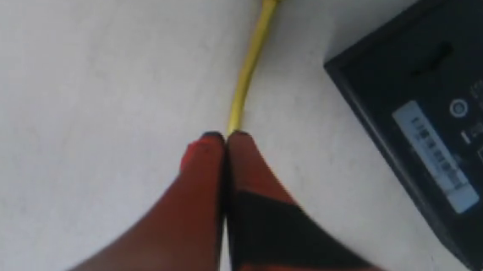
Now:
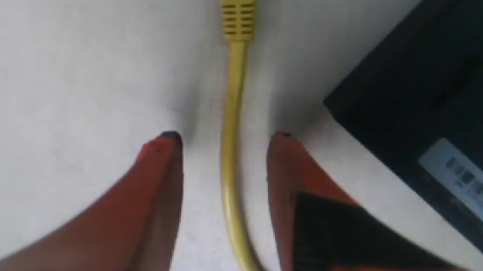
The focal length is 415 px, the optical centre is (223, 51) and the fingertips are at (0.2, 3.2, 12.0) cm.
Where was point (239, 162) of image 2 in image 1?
[247, 102]
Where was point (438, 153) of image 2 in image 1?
[407, 111]
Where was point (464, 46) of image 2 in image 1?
[443, 36]
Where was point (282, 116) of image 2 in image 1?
[287, 71]
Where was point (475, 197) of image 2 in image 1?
[427, 150]
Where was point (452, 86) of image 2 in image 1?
[428, 64]
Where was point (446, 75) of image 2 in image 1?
[425, 55]
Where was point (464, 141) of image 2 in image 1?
[428, 106]
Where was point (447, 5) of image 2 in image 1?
[438, 3]
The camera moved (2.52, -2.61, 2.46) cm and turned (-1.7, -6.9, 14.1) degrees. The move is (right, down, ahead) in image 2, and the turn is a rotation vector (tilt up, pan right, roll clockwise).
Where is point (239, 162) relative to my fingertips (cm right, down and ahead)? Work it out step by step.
In image 1: (247, 102)
Lens distortion: small
Without the rotation = (247, 102) rotated by (1.7, 6.9, -14.1) degrees = (308, 77)
Parallax in y = 77 − 162 = -85 px
Pixels from centre = 77 − 51 = 26 px
Depth = (focal length × move down − pixels from centre × move ahead) / parallax = (415 × (-2.61) − 26 × 2.46) / (-85) = (-1083.15 − 63.96) / (-85) = -1147.11 / (-85) = 13.5 cm
Right of the camera = (x − centre x) × depth / focal length = (239 − 223) × 13.5 / 415 = 0.5 cm
Down from the camera = (y − centre y) × depth / focal length = (162 − 51) × 13.5 / 415 = 3.6 cm
From the fingertips = (right, down, depth) − fingertips = (0.5, 3.6, 13.5) − (0.2, 3.2, 12.0) = (0.3, 0.4, 1.5) cm
Between the fingers? maybe
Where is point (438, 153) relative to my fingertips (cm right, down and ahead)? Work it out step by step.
In image 1: (407, 111)
Lens distortion: small
Without the rotation = (407, 111) rotated by (1.7, 6.9, -14.1) degrees = (478, 46)
Parallax in y = 46 − 153 = -107 px
Pixels from centre = 46 − 51 = -5 px
Depth = (focal length × move down − pixels from centre × move ahead) / parallax = (415 × (-2.61) − (-5) × 2.46) / (-107) = (-1083.15 − (-12.3)) / (-107) = -1070.85 / (-107) = 10.0 cm
Right of the camera = (x − centre x) × depth / focal length = (438 − 223) × 10.0 / 415 = 5.2 cm
Down from the camera = (y − centre y) × depth / focal length = (153 − 51) × 10.0 / 415 = 2.5 cm
From the fingertips = (right, down, depth) − fingertips = (5.2, 2.5, 10.0) − (0.2, 3.2, 12.0) = (5.0, -0.7, -2.0) cm
Between the fingers? maybe
